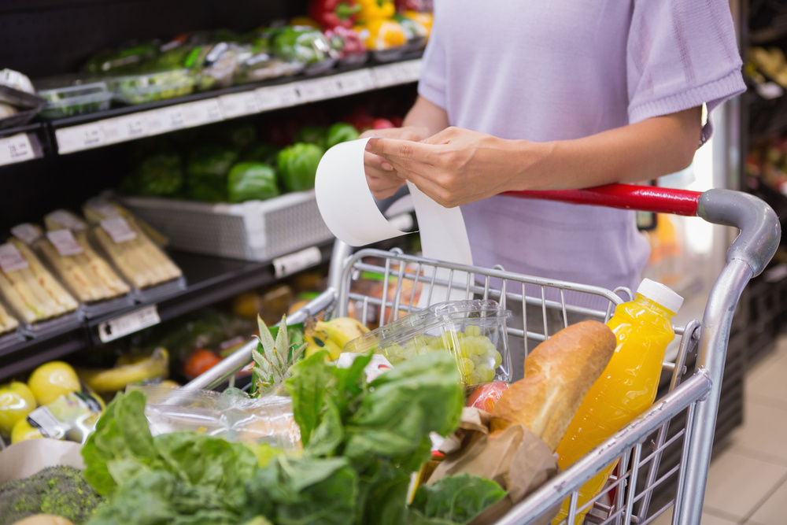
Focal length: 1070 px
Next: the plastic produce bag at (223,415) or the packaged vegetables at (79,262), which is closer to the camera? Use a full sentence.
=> Checking the plastic produce bag at (223,415) against the packaged vegetables at (79,262), the one with less depth is the plastic produce bag.
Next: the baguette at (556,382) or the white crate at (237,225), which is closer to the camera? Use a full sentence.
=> Checking the baguette at (556,382) against the white crate at (237,225), the one with less depth is the baguette.
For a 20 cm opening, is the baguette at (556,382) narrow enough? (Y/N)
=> Y
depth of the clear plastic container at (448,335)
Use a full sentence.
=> Relative to the camera, the clear plastic container at (448,335) sits at a depth of 1.207 m.
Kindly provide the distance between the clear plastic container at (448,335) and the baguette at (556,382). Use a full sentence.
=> Taking depth into account, the clear plastic container at (448,335) and the baguette at (556,382) are 0.178 m apart.
